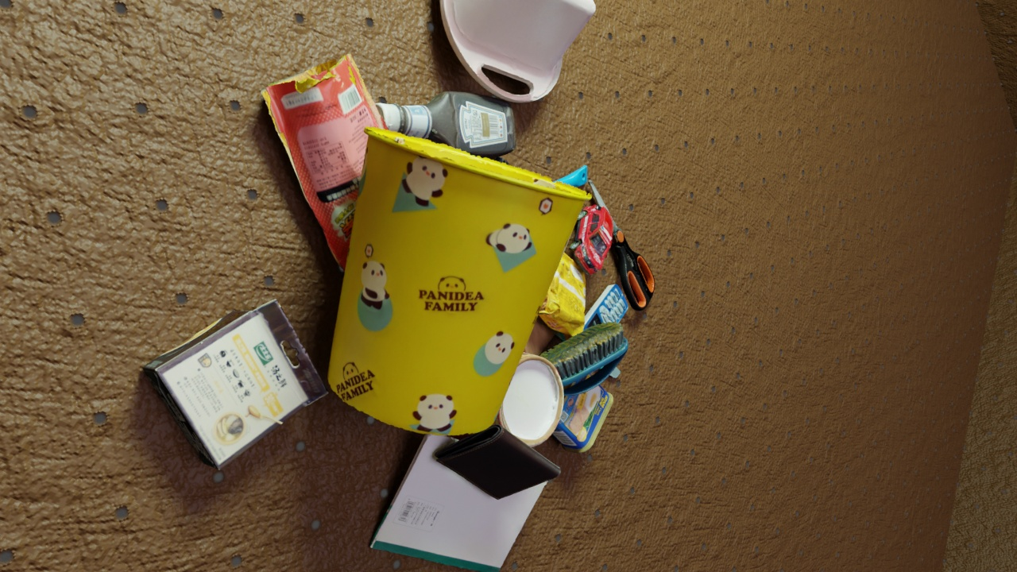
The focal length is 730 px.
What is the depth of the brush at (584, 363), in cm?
96.9
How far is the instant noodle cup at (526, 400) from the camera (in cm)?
89.4
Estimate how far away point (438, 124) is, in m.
0.854
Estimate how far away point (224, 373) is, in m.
0.670
